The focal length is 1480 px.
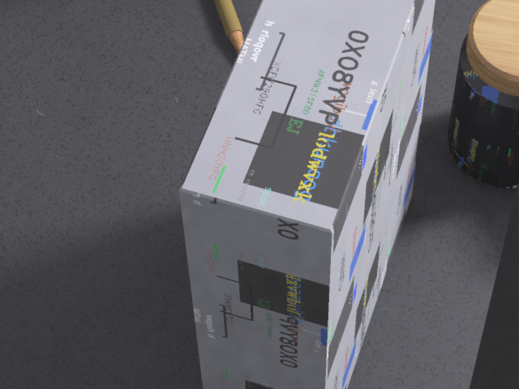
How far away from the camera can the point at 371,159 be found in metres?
0.574

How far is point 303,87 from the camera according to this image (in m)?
0.554

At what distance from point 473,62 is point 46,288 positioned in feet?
0.799

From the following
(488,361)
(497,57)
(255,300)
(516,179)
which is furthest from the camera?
(516,179)

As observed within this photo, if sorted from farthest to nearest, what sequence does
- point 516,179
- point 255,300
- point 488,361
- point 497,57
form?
1. point 516,179
2. point 497,57
3. point 255,300
4. point 488,361

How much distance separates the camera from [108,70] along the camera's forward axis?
829 mm

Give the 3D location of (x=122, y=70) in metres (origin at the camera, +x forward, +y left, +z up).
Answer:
(0.829, 0.077, 0.069)

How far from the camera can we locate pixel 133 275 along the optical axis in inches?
29.87

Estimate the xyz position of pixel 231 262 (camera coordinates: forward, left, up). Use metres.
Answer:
(0.564, 0.011, -0.026)

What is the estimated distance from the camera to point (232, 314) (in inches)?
23.65

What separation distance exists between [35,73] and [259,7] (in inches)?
11.17

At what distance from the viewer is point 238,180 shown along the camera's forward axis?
1.747 feet

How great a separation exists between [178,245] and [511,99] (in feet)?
0.613

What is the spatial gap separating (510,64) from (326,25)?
0.166 meters

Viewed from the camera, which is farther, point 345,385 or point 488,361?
point 345,385

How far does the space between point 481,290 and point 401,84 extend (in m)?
0.184

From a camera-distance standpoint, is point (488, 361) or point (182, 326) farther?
point (182, 326)

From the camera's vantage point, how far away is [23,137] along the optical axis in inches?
31.74

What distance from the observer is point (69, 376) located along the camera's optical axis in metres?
0.729

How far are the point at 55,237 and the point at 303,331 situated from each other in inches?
8.70

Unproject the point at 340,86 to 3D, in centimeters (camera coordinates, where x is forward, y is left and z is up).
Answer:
(55.4, -3.0, 4.1)

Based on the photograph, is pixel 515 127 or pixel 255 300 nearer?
pixel 255 300

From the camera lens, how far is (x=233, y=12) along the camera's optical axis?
0.839 m
